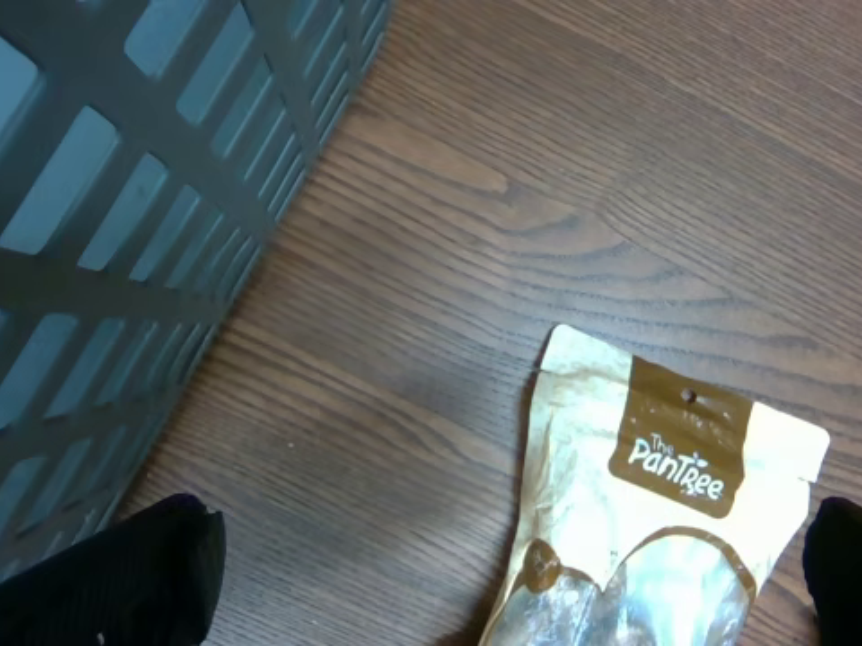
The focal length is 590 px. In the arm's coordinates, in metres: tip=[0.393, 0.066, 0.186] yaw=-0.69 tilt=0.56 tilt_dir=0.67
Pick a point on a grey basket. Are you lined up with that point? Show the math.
Grey basket: at (126, 117)
Spot straight below the gripper: (439, 427)
Gap right in the image ≈ -0.069 m
Gap up in the image ≈ 0.074 m
Image right, in the arm's axes = (cos(yaw), sin(yaw)) = (cos(-0.69), sin(-0.69)) = (0.771, -0.637)
Image up, in the arm's axes = (-sin(yaw), cos(yaw)) = (0.637, 0.771)
Move = gap right × image right + gap up × image up = -0.069 × (0.771, -0.637) + 0.074 × (0.637, 0.771) = (-0.006, 0.101) m
New position = tip + move = (0.393, 0.066) + (-0.006, 0.101) = (0.387, 0.167) m
Distance to move = √((-0.006)² + 0.101²) = 0.101 m
Lined up (within 0.02 m)? 0.101 ≥ 0.02, so no
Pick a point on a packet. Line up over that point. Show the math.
Packet: at (674, 467)
Spot straight below the gripper: (439, 427)
Gap right in the image ≈ 0.111 m
Gap up in the image ≈ -0.016 m
Image right, in the arm's axes = (cos(yaw), sin(yaw)) = (cos(-0.69), sin(-0.69)) = (0.771, -0.637)
Image up, in the arm's axes = (-sin(yaw), cos(yaw)) = (0.637, 0.771)
Move = gap right × image right + gap up × image up = 0.111 × (0.771, -0.637) + (-0.016) × (0.637, 0.771) = (0.075, -0.083) m
New position = tip + move = (0.393, 0.066) + (0.075, -0.083) = (0.468, -0.017) m
Distance to move = √(0.075² + (-0.083)²) = 0.112 m
Lined up before moving (within 0.02 m)? 0.112 ≥ 0.02, so no
